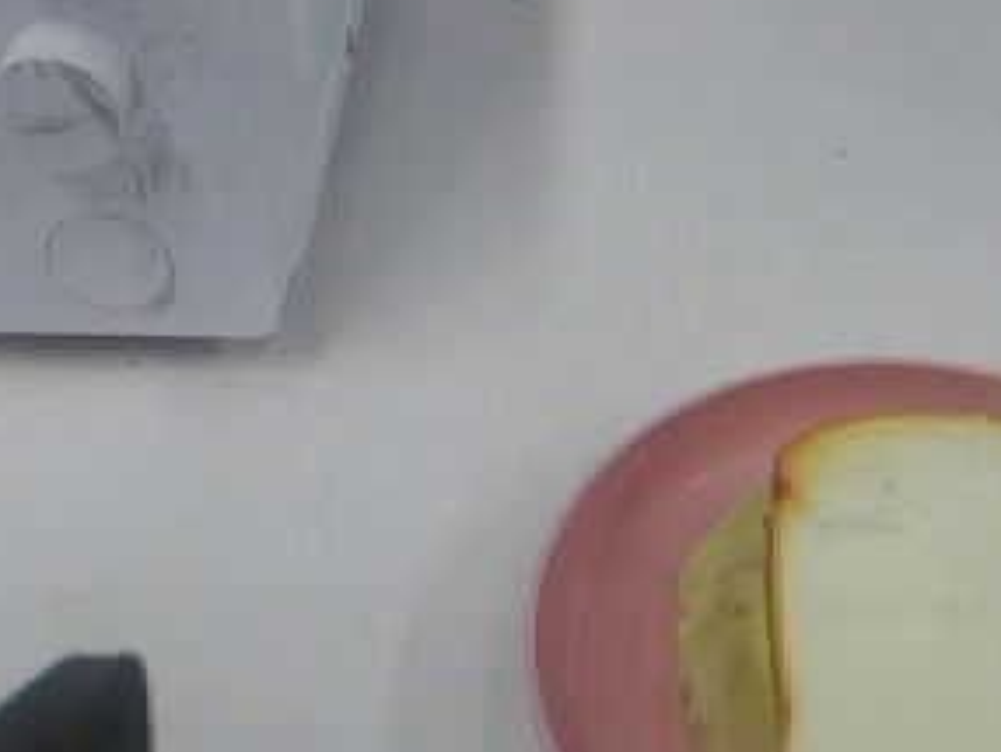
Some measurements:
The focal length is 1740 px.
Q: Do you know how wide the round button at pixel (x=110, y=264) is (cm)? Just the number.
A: 3.5
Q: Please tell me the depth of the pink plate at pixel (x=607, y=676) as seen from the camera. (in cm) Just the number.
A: 46.6
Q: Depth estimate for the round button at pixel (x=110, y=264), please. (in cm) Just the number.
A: 51.8
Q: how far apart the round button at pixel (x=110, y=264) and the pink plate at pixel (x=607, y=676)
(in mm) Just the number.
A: 193
